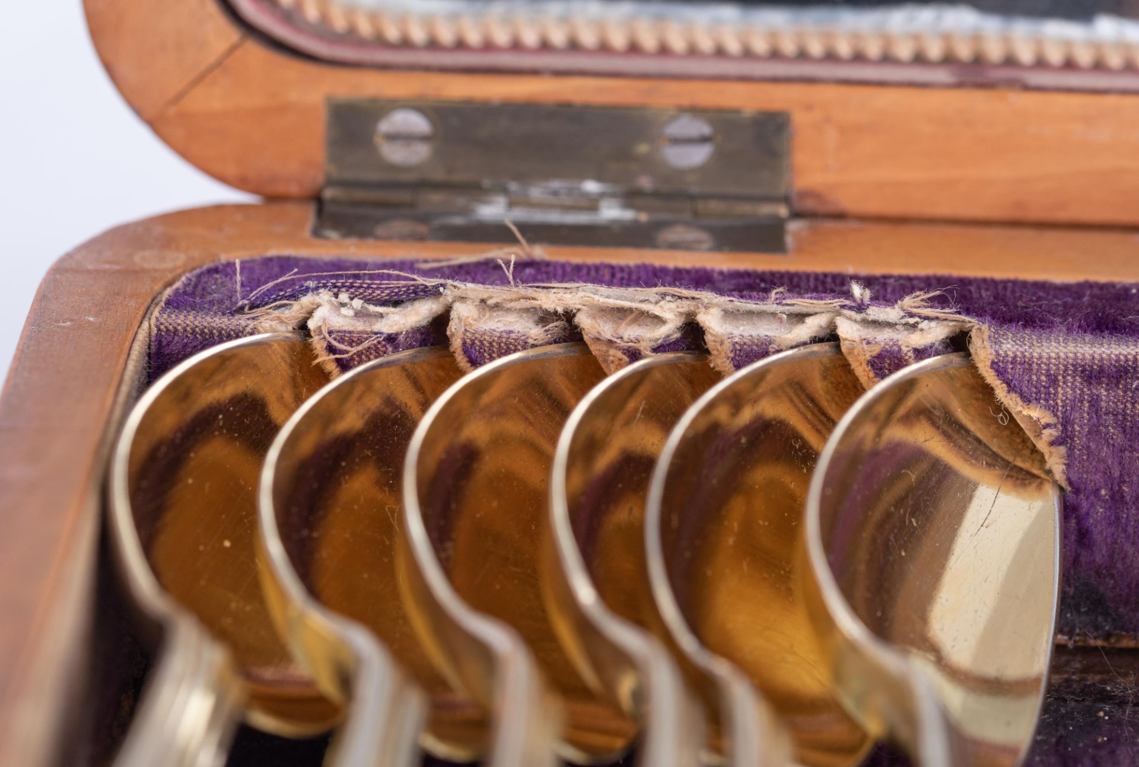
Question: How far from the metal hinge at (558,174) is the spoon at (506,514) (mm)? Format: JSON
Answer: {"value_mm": 31}

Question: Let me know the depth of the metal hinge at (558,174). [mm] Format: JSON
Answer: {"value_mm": 150}

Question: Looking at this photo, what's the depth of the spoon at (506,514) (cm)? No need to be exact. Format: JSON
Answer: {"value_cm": 14}

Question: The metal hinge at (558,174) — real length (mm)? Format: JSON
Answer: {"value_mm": 39}

